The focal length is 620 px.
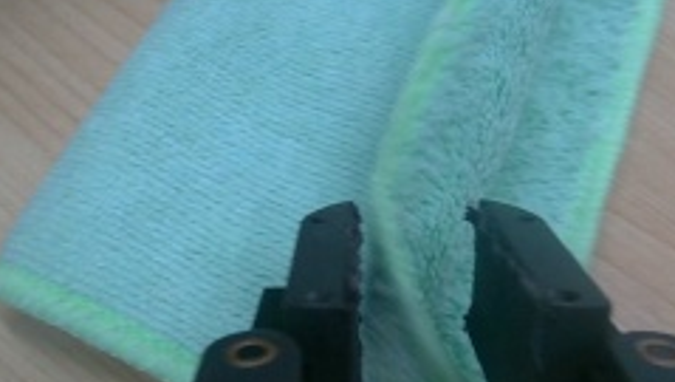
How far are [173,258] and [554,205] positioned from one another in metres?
0.08

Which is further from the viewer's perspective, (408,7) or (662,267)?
(408,7)

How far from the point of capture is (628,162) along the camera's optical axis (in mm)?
150

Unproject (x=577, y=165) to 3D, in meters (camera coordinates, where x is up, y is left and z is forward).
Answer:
(0.006, -0.056, 0.142)

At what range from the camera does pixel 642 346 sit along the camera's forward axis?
68 mm

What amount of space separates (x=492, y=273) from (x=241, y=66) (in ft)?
0.33

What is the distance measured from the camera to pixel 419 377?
10.0cm

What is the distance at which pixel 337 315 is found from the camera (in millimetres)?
72

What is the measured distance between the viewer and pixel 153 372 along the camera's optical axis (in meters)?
0.12

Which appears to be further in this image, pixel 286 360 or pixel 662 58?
pixel 662 58

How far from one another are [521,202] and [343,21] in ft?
0.24

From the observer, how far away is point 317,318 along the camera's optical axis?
2.85 inches

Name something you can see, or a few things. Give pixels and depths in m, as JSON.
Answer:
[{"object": "cloth", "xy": [306, 91], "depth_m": 0.160}]

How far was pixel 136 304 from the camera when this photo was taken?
0.13 m

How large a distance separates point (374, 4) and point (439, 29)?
3.4 cm

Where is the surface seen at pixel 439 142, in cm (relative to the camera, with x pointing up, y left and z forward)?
(1.0, -2.1, 12.4)

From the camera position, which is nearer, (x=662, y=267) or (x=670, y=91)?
(x=662, y=267)

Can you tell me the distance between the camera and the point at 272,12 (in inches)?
6.80
